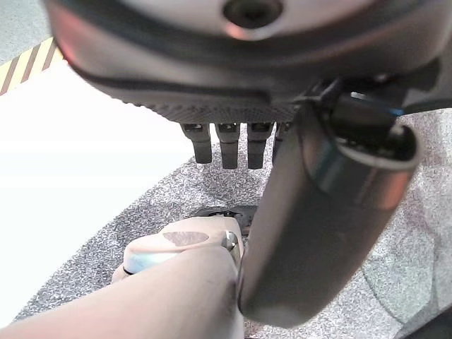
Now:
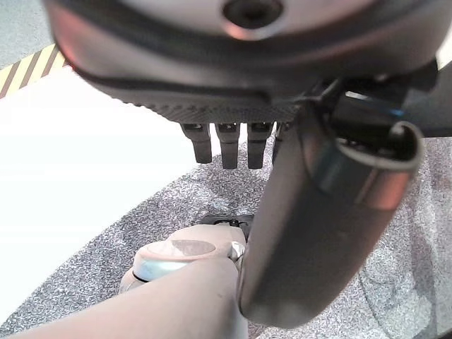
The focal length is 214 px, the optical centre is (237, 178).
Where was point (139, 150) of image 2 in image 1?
[126, 148]
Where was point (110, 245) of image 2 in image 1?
[104, 247]
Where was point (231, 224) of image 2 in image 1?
[225, 215]
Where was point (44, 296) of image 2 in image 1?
[40, 304]
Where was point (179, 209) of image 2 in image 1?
[171, 205]
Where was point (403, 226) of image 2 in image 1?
hidden
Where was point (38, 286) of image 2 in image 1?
[33, 294]
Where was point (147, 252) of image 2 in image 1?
[136, 245]
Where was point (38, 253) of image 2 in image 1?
[30, 261]
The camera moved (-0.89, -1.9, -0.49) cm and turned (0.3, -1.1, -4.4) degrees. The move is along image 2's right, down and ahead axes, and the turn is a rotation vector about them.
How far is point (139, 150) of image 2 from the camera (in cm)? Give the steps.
Same point in image 1: (126, 148)
Lens distortion: small
Corrected for the turn = (126, 148) rotated by (-0.3, 1.1, 4.4) degrees = (134, 141)
Disparity in y = 141 - 150 = -9 px, too small to triangulate
Depth by eye: about 50.8 cm
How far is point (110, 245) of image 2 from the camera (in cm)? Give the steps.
Same point in image 1: (104, 247)
Lens distortion: small
Corrected for the turn = (104, 247) rotated by (-0.3, 1.1, 4.4) degrees = (105, 237)
Disparity in y = 237 - 245 = -8 px, too small to triangulate
Depth by eye: about 47.7 cm
